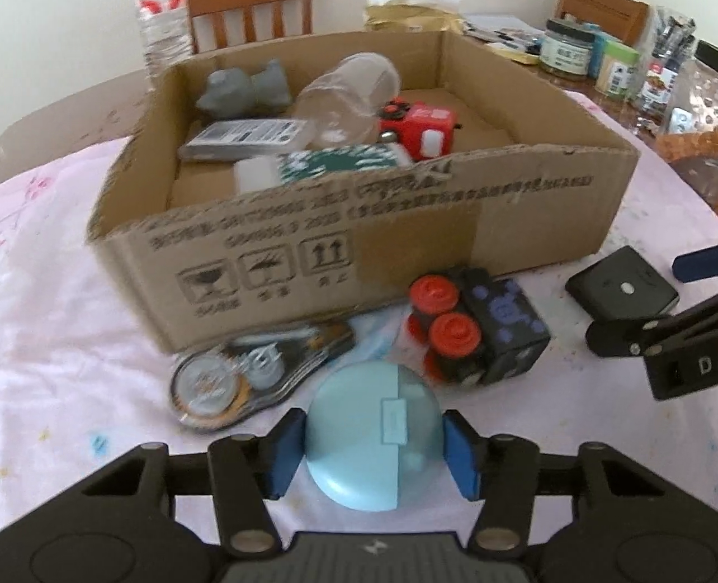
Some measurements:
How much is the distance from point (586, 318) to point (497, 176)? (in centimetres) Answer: 9.6
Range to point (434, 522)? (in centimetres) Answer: 13.5
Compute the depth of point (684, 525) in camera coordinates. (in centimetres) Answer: 4.7
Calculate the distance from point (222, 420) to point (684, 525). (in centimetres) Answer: 15.7
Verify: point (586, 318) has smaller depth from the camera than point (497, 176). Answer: No
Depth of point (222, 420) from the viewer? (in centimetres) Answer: 15.6
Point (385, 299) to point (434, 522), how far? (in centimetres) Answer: 10.1
